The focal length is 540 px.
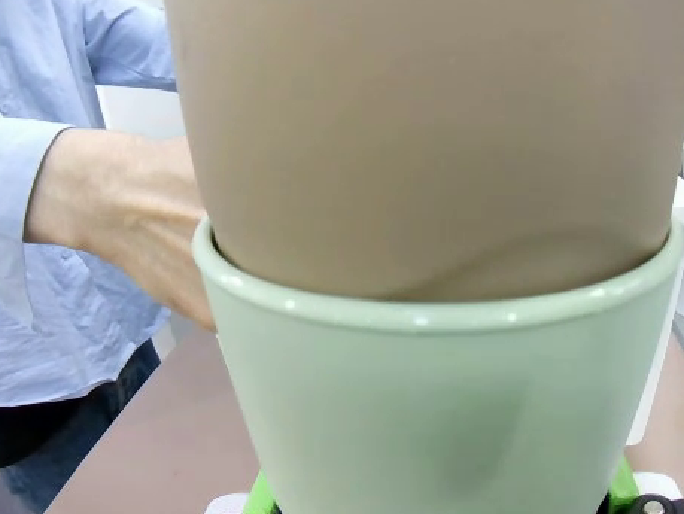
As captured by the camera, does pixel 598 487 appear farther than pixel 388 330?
Yes

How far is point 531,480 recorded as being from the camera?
0.239 feet

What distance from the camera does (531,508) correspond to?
0.08m

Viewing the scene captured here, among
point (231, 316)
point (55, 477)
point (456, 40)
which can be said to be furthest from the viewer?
point (55, 477)

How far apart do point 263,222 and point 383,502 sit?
0.149 ft

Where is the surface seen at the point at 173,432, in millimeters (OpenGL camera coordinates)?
(-174, -177, -513)

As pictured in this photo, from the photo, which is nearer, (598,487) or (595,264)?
(595,264)

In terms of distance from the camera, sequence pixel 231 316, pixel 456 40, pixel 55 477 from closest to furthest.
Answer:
pixel 456 40 → pixel 231 316 → pixel 55 477

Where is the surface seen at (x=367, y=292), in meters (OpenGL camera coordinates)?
(0.003, -0.004, -0.065)

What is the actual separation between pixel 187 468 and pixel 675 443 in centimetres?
43.7

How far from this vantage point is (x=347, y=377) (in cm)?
6.7

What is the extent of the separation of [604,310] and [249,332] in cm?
4.7

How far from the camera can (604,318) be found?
0.06 m

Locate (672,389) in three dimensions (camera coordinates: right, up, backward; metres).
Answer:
(0.315, -0.126, -0.439)

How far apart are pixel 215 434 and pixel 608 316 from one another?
0.50 metres

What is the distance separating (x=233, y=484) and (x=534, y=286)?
1.435ft

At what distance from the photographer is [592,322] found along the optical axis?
6.0 centimetres

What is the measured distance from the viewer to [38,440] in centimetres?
58.3

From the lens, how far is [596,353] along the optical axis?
0.209 feet

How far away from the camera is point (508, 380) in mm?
63

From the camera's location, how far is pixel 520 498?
0.244 ft

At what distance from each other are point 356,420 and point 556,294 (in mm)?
31

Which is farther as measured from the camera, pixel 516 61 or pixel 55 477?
pixel 55 477
